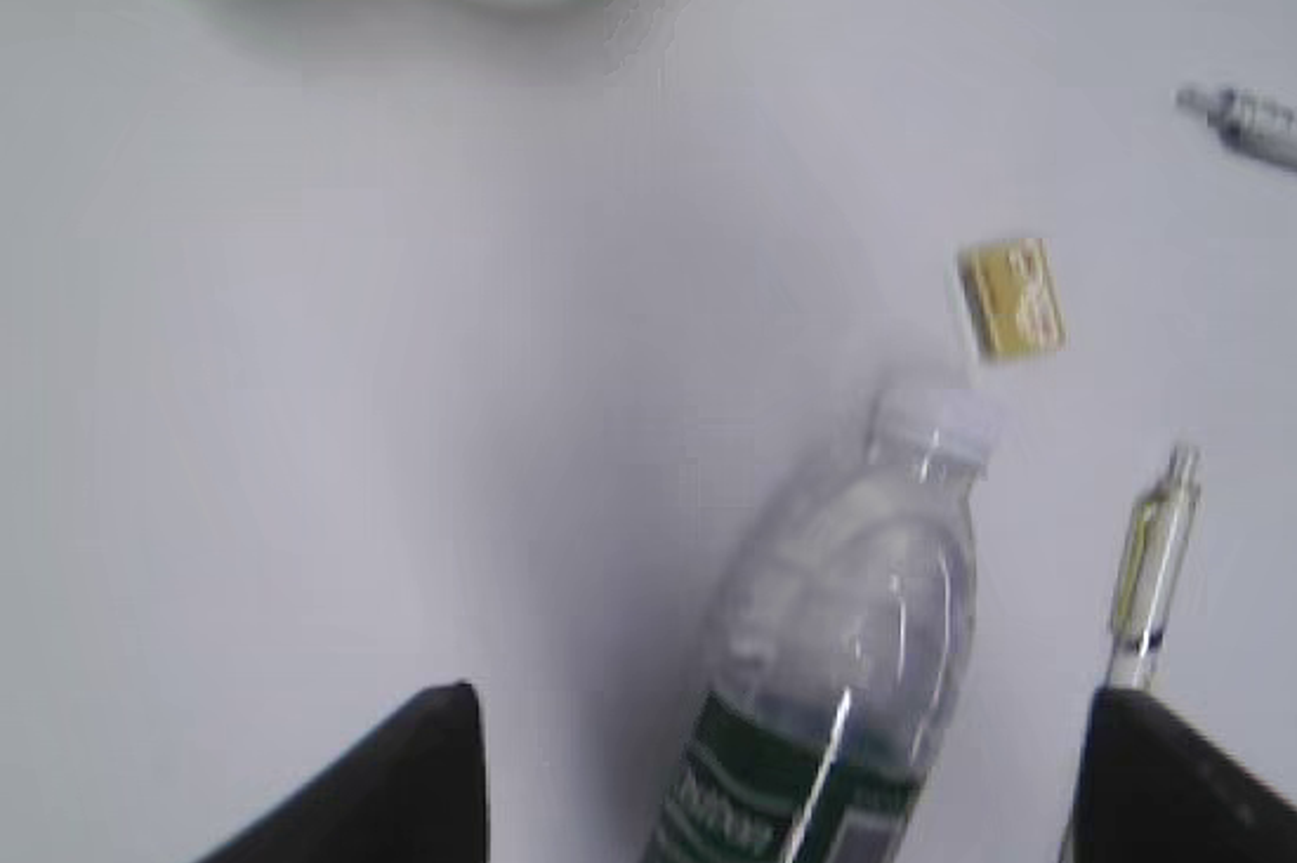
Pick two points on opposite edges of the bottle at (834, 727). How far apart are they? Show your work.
True span ≈ 5.9 cm
Edges: (706, 689), (934, 757)
Span in pixels = sqrt((934 - 706)^2 + (757 - 689)^2) = 238 px
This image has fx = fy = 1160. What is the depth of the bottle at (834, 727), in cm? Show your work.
Distance from the camera = focal length * true span / span in pixels = 1160 * 5.9 / 238 = 28.8 cm
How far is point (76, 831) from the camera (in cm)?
29.6
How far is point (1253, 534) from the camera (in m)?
0.343
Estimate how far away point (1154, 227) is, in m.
0.330
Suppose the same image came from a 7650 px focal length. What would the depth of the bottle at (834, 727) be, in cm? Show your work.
Distance from the camera = focal length * true span / span in pixels = 7650 * 5.9 / 238 = 189.6 cm
